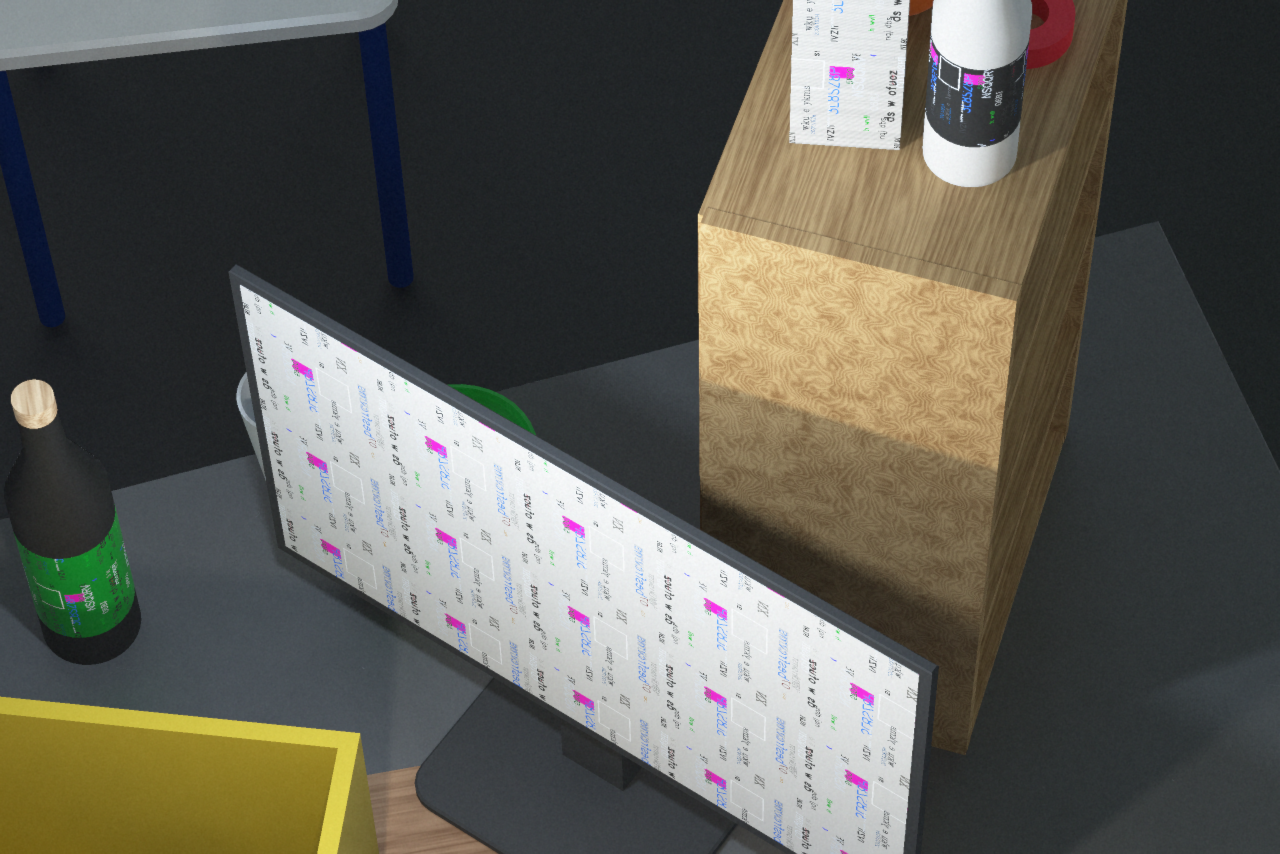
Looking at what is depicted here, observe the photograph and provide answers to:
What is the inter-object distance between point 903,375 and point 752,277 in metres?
0.121

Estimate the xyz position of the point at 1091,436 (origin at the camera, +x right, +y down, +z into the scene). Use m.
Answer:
(0.355, 0.007, 2.933)

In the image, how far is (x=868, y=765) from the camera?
2.454m

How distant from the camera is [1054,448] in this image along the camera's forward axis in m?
2.912

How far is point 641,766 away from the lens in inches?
105.22

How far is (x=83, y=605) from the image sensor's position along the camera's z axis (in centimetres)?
276.1

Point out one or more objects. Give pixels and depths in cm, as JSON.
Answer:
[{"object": "bottle", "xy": [69, 537], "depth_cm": 268.6}]

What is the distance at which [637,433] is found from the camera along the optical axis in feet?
9.652

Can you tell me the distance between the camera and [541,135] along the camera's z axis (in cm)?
417.6

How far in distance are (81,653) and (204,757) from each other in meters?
0.283

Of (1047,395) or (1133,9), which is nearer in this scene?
(1047,395)

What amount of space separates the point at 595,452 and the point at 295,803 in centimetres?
45.6

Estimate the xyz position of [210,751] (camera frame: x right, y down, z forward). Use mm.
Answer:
(-295, 223, 2559)

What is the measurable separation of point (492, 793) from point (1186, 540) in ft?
1.889

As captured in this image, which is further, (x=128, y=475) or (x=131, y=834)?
(x=128, y=475)

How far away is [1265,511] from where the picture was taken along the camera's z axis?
289.1 cm

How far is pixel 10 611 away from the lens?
2.858 m

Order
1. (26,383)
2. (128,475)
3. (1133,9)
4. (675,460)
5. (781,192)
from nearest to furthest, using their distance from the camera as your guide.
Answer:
(781,192) < (26,383) < (675,460) < (128,475) < (1133,9)
